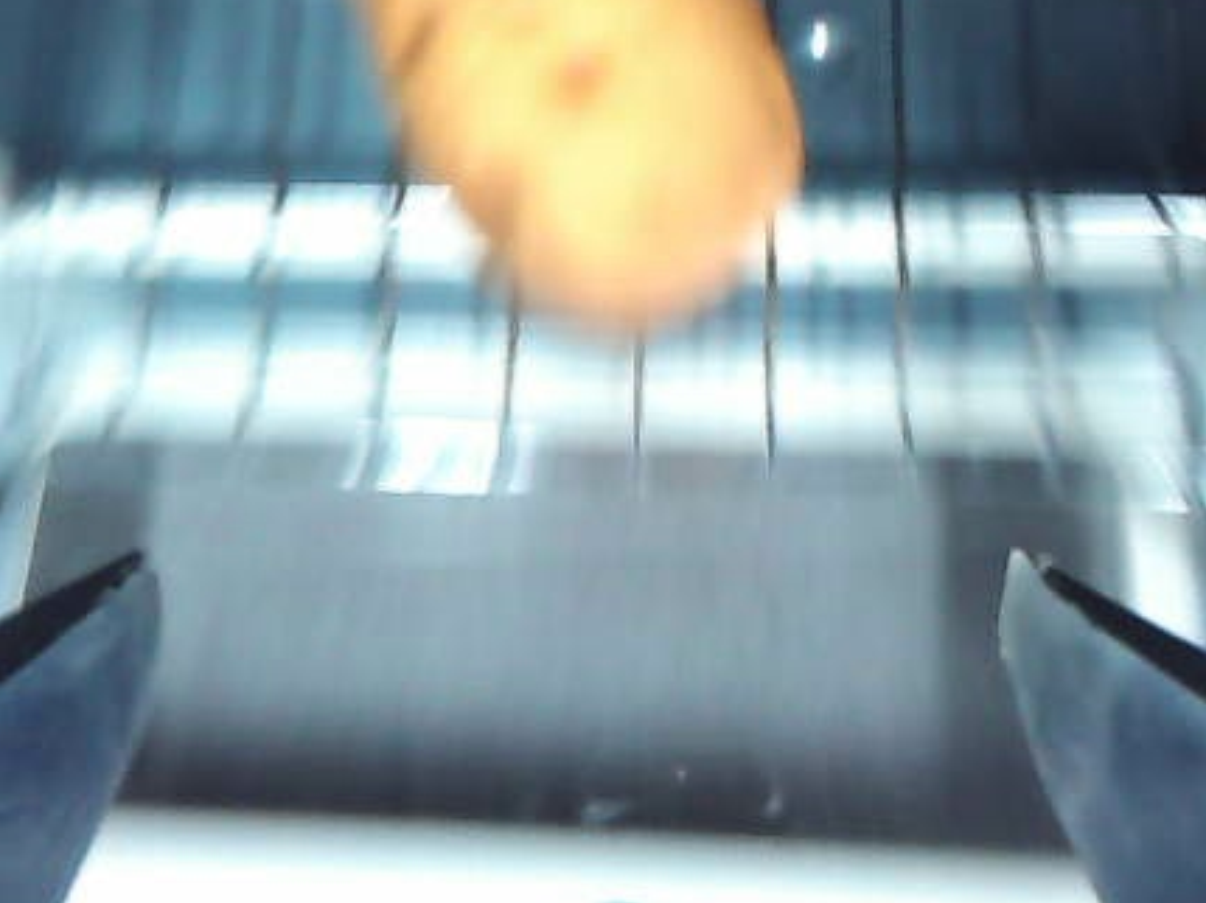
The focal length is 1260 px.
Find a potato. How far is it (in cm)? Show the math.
Location: (559, 1)
Opposite edges: (403, 118), (758, 2)
Size in pixels = sqrt((758 - 403)^2 + (118 - 2)^2) = 373 px
True size ≈ 5.6 cm
Distance = focal length * true size / size in pixels = 1260 * 5.6 / 373 = 18.9 cm
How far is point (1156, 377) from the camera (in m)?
0.29
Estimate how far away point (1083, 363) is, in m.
0.29
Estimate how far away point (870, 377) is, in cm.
29.4
